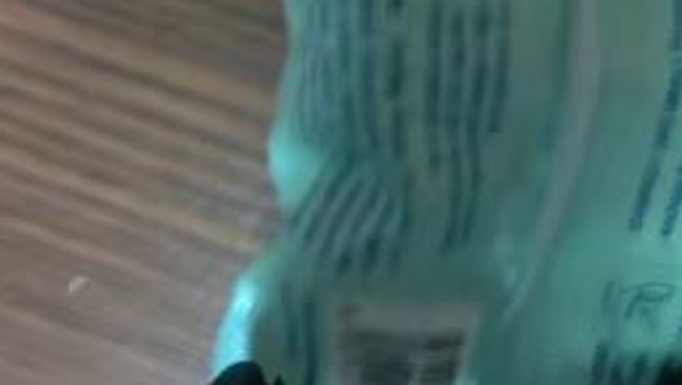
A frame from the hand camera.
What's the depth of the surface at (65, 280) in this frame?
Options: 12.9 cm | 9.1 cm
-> 12.9 cm
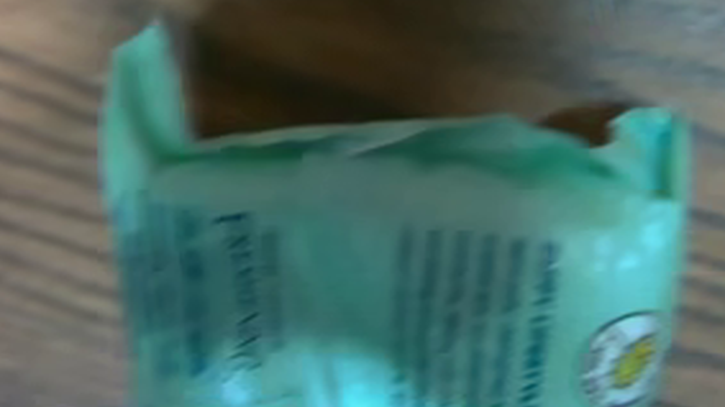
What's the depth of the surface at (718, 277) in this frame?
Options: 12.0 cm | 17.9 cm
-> 12.0 cm
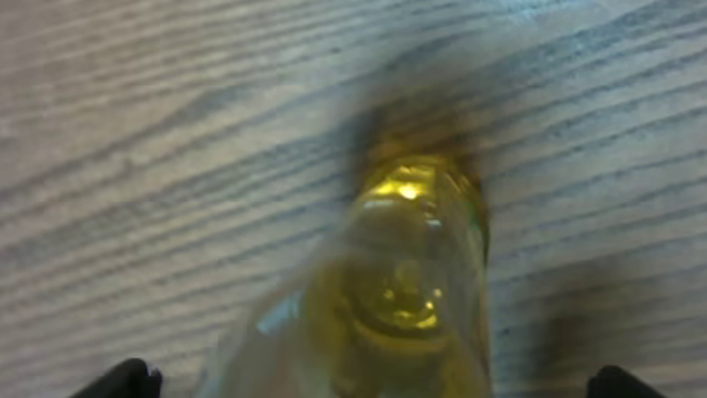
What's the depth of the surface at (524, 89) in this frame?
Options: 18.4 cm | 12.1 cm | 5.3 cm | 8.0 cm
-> 18.4 cm
